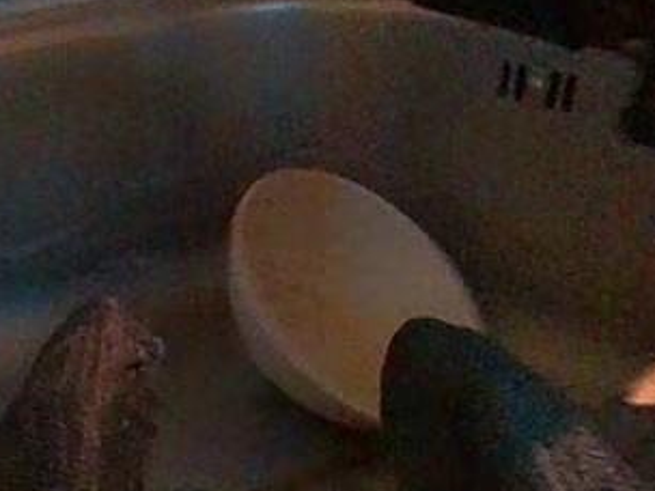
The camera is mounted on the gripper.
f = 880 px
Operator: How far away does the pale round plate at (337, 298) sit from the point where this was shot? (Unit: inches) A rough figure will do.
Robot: It's roughly 20 in from the lens.
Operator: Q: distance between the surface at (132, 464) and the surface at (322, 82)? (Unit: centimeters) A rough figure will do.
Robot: It's about 51 cm.
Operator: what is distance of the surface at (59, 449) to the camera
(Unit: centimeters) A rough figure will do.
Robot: Looks like 7 cm.
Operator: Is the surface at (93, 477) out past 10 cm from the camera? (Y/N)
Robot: N
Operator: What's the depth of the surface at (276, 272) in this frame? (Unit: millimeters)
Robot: It's 495 mm away.
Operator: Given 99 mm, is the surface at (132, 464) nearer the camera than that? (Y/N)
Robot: Y
